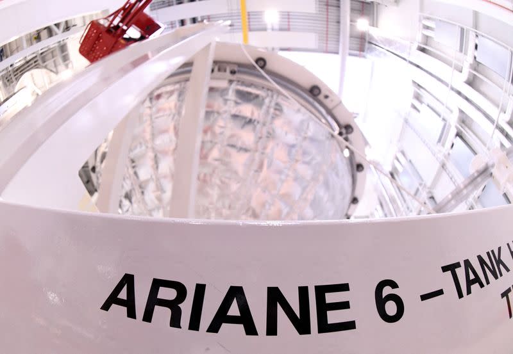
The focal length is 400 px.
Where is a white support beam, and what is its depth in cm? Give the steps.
Position in the image: (190, 137)
Edges: (179, 216), (204, 47)
Apparent span = sqrt((204 - 179)^2 + (216 - 47)^2) = 171 px
Real span ≈ 200.0 cm
Distance from the camera = focal length * real span / apparent span = 400 * 200.0 / 171 = 467.8 cm
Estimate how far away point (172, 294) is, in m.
1.781
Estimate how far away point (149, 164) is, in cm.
592.6
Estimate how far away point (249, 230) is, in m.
1.815
